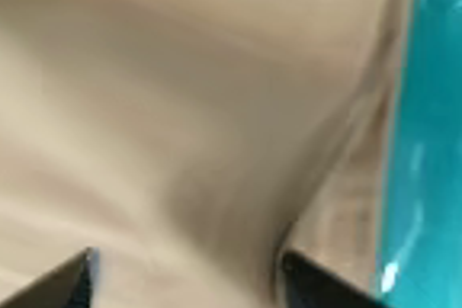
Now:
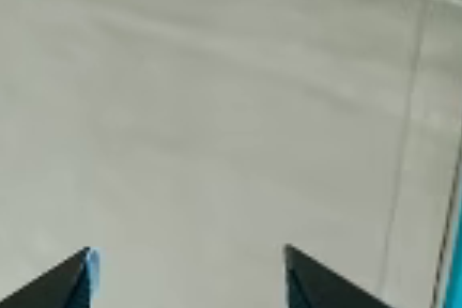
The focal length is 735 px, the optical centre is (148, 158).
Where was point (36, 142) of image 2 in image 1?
out of view
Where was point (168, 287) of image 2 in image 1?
out of view
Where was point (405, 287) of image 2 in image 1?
out of view
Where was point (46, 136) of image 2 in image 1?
out of view
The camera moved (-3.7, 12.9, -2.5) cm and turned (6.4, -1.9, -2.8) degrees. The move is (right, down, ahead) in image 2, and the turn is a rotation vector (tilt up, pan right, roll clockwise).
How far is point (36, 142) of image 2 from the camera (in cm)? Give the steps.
Match in image 1: out of view, so can't triangulate
Depth by eye ≈ 33.9 cm
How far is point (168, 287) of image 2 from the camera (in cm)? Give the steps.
Match in image 1: out of view, so can't triangulate
Depth by eye ≈ 33.5 cm
